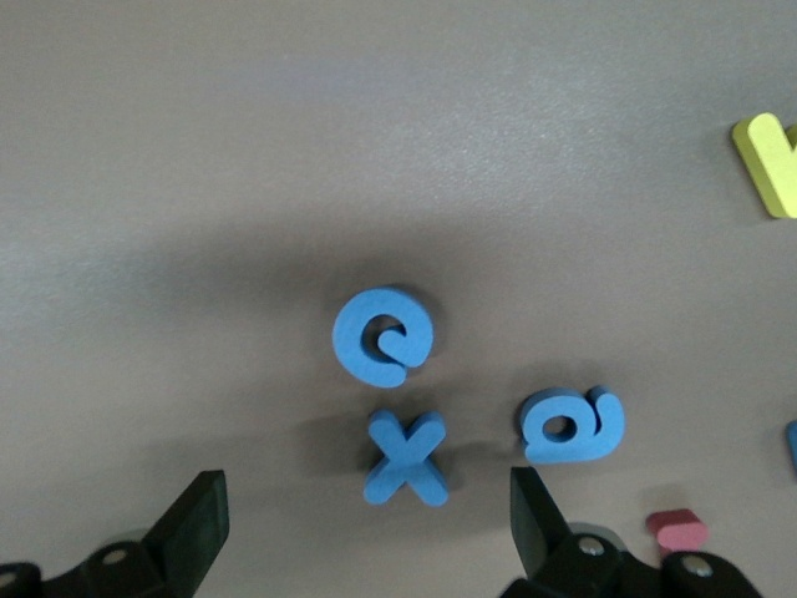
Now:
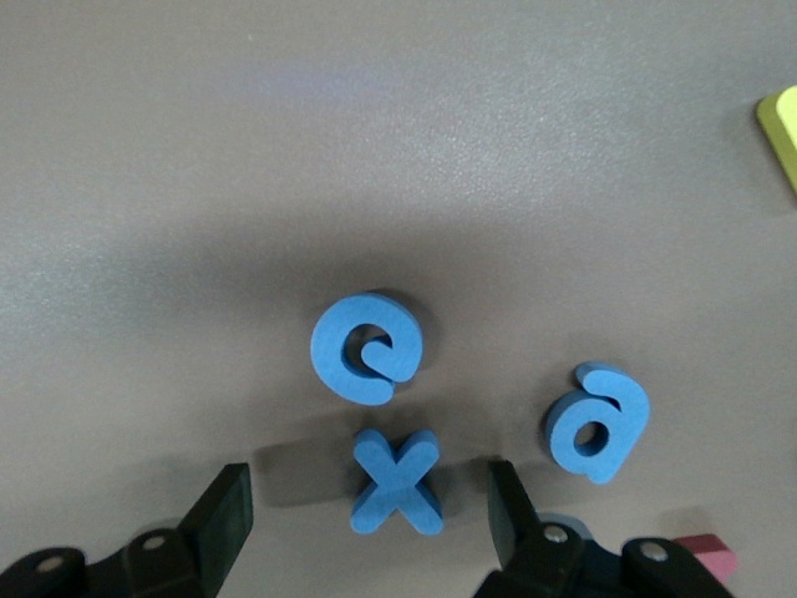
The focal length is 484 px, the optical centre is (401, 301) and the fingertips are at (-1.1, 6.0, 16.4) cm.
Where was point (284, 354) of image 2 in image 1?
[305, 342]
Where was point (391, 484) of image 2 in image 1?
[401, 460]
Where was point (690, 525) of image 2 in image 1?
[668, 500]
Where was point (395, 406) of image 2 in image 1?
[406, 389]
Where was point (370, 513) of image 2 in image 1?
[381, 486]
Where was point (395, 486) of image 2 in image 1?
[405, 461]
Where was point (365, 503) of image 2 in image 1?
[377, 477]
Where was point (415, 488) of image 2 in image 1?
[423, 464]
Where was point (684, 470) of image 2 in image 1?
[663, 452]
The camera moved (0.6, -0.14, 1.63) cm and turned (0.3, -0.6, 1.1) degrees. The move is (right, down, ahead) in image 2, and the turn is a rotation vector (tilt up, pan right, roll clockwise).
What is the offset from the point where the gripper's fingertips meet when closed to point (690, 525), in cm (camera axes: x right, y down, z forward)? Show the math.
In image 1: (668, 500)
Lens distortion: small
With the camera's turn undone = (668, 500) rotated by (-0.3, 0.6, -1.1) degrees = (679, 499)
Disparity in y = 499 - 525 = -26 px
Pixels from centre = 499 - 301 = 198 px
Depth = (focal length * move down - pixels from centre * move ahead) / disparity = (484 * (-0.14) - 198 * 1.63) / (-26) = (-67.76 - 322.74) / (-26) = -390.5 / (-26) = 15.0 cm
Right of the camera ~ 9.1 cm
Down from the camera ~ 7.0 cm
From the fingertips = (right, down, depth) - fingertips = (9.1, 7.0, 15.0) - (-1.1, 6.0, 16.4) = (10.2, 1.0, -1.4) cm
Is that point where the fingertips would close? no
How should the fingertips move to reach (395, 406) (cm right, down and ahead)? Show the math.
In image 1: (406, 389)
Lens distortion: small
With the camera's turn undone = (406, 389) rotated by (-0.3, 0.6, -1.1) degrees = (413, 391)
Disparity in x = 413 - 395 = 18 px
Pixels from centre = 413 - 401 = 12 px
Depth = (focal length * move right - pixels from centre * move ahead) / disparity = (484 * 0.6 - 12 * 1.63) / 18 = (290.4 - 19.56) / 18 = 270.84 / 18 = 15.0 cm
Right of the camera = (x - centre x) * depth / focal length = (395 - 401) * 15.0 / 484 = -0.2 cm
Down from the camera = (y - centre y) * depth / focal length = (406 - 301) * 15.0 / 484 = 3.3 cm
From the fingertips = (right, down, depth) - fingertips = (-0.2, 3.3, 15.0) - (-1.1, 6.0, 16.4) = (0.9, -2.7, -1.4) cm
Is that point where the fingertips would close? no
